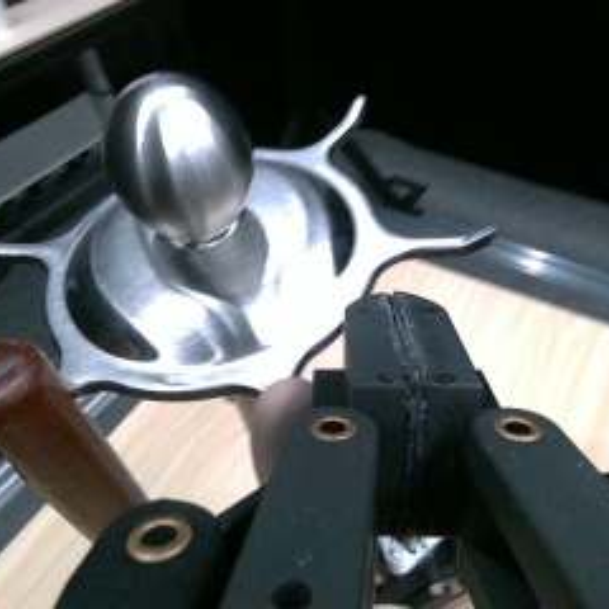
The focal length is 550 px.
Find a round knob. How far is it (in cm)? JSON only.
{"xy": [178, 156], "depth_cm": 10.9}
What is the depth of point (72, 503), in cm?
12.4
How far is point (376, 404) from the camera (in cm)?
8.1
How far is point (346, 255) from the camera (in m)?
0.130
